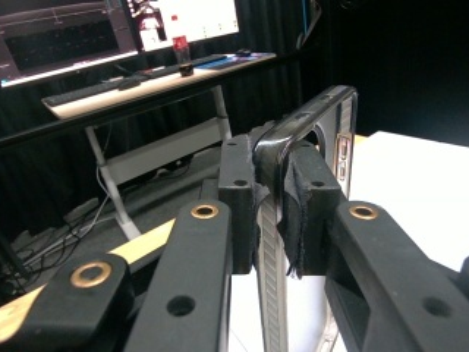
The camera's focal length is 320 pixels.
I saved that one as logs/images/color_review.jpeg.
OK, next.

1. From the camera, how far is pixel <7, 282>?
4.8 feet.
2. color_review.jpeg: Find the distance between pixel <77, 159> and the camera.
6.4 feet.
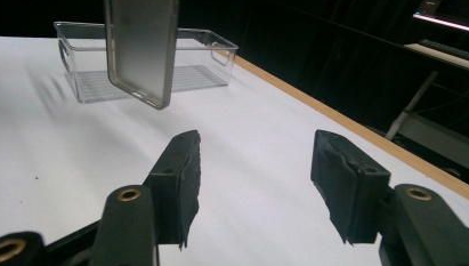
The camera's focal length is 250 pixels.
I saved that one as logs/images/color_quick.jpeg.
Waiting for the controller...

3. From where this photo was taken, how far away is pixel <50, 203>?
0.7 feet.
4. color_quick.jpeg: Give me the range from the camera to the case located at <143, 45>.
0.8 feet.
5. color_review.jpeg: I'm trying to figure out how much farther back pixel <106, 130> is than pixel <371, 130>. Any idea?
1.1 feet.
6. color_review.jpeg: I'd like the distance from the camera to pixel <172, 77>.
4.8 feet.
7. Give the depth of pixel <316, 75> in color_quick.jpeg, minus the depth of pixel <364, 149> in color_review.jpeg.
3.0 feet.
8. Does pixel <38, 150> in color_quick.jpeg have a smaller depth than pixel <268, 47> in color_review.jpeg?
Yes.
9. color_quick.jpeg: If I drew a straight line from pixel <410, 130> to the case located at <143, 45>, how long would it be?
5.6 feet.
